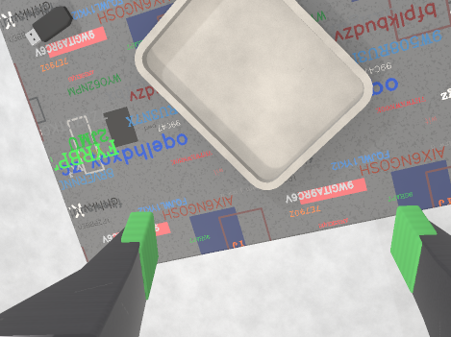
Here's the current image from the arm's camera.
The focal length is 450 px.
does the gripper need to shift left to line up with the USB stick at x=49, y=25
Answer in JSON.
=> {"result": true}
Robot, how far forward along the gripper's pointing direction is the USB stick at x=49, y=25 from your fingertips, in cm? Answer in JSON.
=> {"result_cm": 31.7}
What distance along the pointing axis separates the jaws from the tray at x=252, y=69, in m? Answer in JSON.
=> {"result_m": 0.279}
